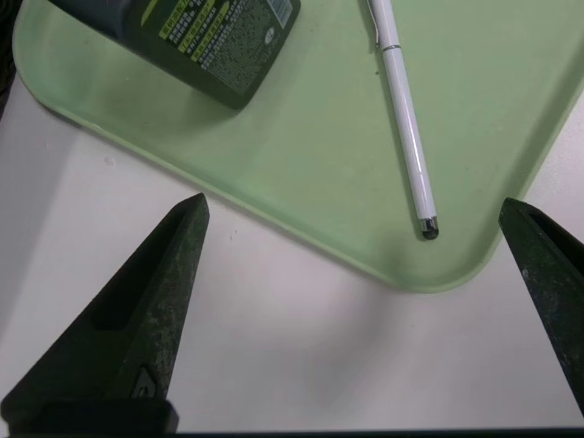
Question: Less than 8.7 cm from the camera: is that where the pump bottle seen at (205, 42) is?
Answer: no

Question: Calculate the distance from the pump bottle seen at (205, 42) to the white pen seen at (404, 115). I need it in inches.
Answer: It's about 3.7 in.

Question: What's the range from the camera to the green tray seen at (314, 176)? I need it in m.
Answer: It's 0.197 m away.

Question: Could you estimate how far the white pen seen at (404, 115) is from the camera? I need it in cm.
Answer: Estimated at 18.2 cm.

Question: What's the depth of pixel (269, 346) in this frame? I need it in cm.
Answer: It's about 20.9 cm away.

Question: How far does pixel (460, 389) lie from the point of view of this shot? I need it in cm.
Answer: Roughly 18.8 cm.

